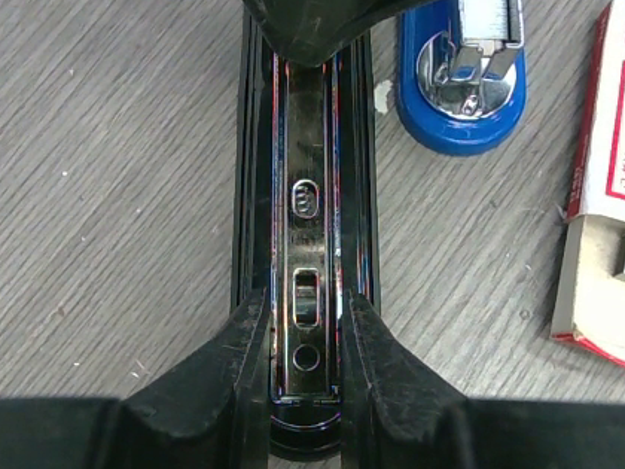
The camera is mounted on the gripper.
**Question:** Determine whether the point at x=354, y=84 is positioned at a distance of less than 2.5 inches from the camera.
**Answer:** no

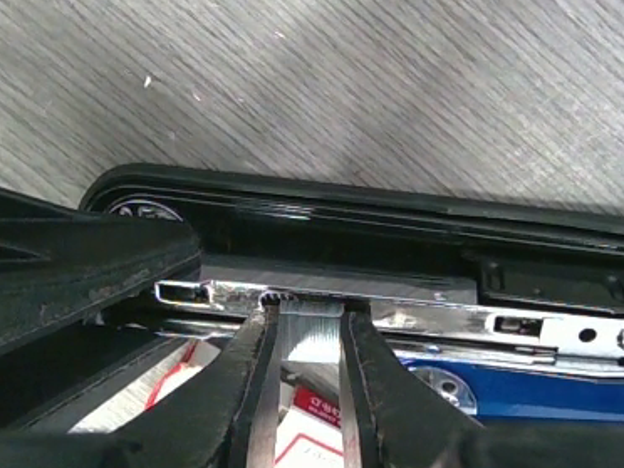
**Question:** Determine whether the point at x=465, y=379 is positioned at a distance of less than 10 inches from the camera.
**Answer:** yes

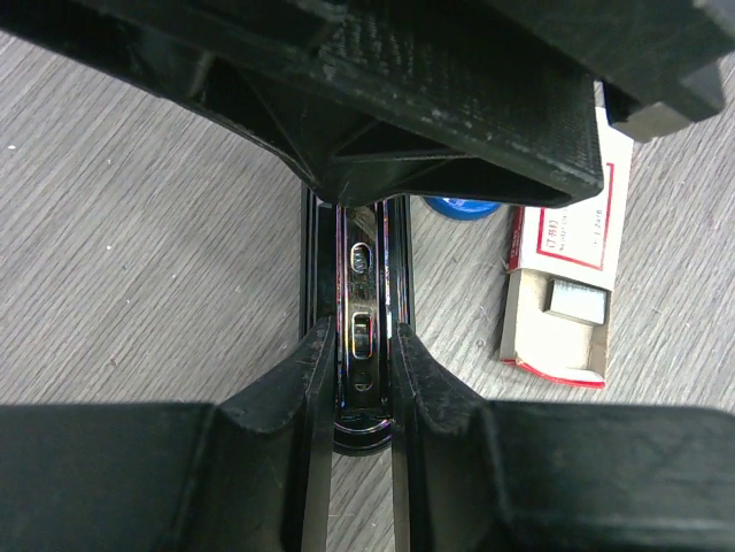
**Question:** Determine whether the point at x=217, y=349 is positioned at a distance of less than 16 inches from the camera.
**Answer:** yes

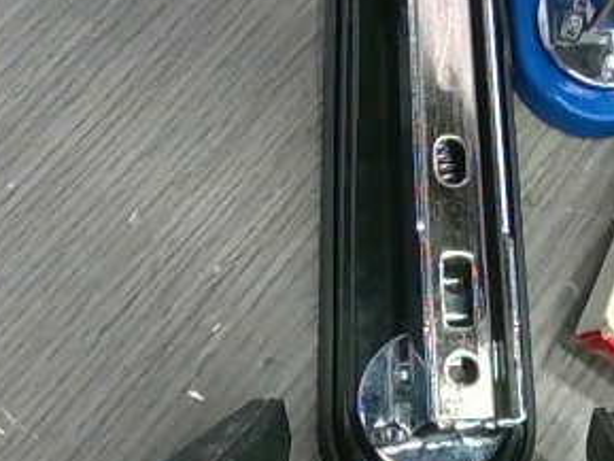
**Question:** Determine whether the point at x=489, y=194 is positioned at a distance of less than 4 inches from the camera.
**Answer:** no

